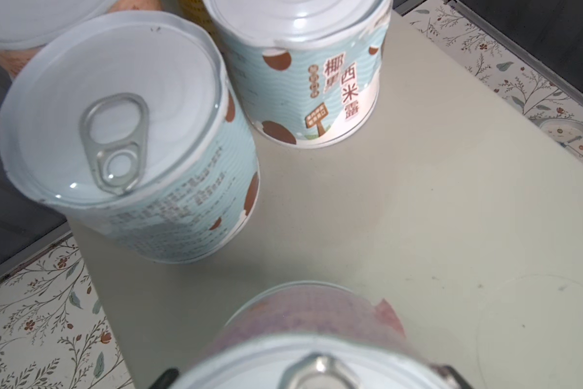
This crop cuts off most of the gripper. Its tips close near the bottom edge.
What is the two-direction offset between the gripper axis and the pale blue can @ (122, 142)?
left 5.6 centimetres, up 5.6 centimetres
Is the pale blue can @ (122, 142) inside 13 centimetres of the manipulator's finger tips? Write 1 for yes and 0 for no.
1
